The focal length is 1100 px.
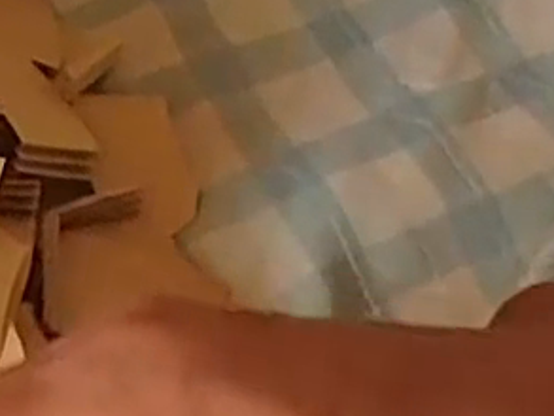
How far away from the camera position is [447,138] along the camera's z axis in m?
0.305

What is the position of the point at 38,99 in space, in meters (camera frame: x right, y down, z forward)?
(-0.061, -0.028, 0.279)

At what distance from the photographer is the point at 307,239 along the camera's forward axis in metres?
0.282

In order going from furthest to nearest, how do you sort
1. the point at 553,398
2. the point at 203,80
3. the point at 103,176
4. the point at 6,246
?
the point at 203,80, the point at 103,176, the point at 6,246, the point at 553,398

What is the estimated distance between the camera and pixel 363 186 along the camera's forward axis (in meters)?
0.293

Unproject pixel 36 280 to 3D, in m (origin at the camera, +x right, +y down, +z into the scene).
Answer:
(-0.056, 0.017, 0.256)

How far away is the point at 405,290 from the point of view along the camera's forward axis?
283 mm

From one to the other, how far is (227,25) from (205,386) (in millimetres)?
181

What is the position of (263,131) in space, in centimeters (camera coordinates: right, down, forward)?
(-0.4, -2.1, 30.2)

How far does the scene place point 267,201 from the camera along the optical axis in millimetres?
287

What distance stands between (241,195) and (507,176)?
73 mm

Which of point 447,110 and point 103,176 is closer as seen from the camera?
point 103,176

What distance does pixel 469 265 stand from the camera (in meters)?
0.290

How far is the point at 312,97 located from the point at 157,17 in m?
0.051

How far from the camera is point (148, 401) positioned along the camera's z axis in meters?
0.155

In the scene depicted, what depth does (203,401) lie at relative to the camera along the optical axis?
0.512ft

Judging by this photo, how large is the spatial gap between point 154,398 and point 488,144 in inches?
6.88

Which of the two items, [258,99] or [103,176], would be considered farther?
[258,99]

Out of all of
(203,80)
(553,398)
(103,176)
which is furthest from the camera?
(203,80)

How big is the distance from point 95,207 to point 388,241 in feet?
0.248

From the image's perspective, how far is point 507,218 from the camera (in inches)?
11.64

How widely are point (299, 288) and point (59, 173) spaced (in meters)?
0.066
